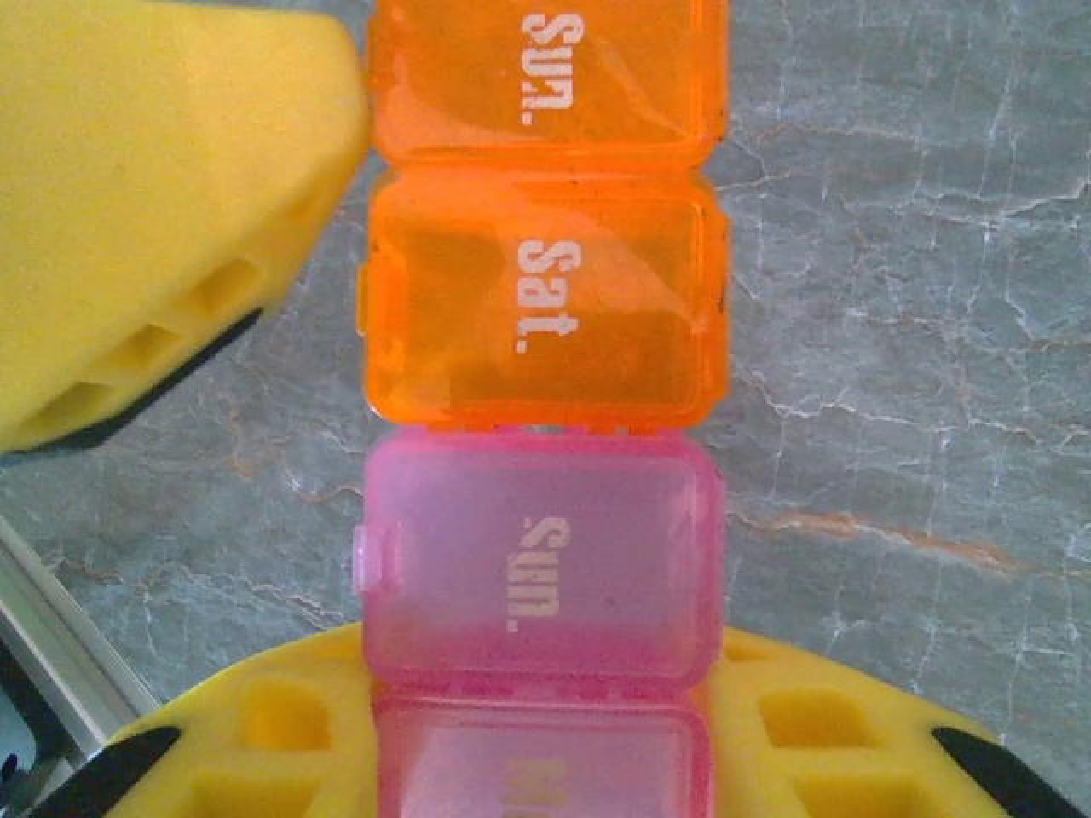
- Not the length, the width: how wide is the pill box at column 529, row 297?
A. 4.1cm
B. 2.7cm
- B. 2.7cm
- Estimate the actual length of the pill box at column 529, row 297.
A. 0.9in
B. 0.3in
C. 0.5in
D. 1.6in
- D. 1.6in
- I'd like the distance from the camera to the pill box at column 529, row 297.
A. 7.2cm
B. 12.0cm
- A. 7.2cm
